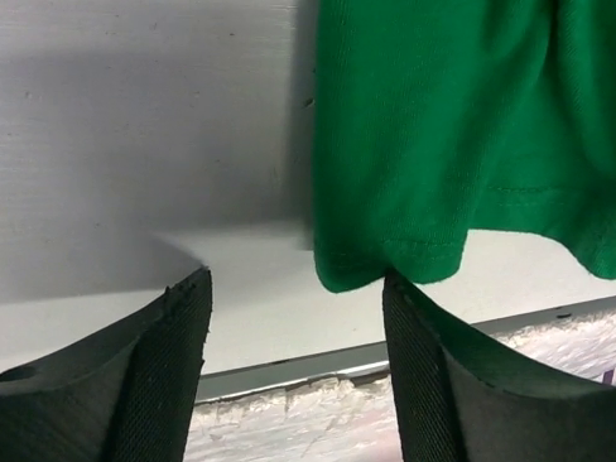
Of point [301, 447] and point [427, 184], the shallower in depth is point [427, 184].
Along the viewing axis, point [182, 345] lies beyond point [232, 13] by 2.9 cm.
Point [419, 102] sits 10.6 cm from the camera.
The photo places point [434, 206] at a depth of 13.0 cm.
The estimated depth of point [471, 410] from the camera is 6.7 cm.
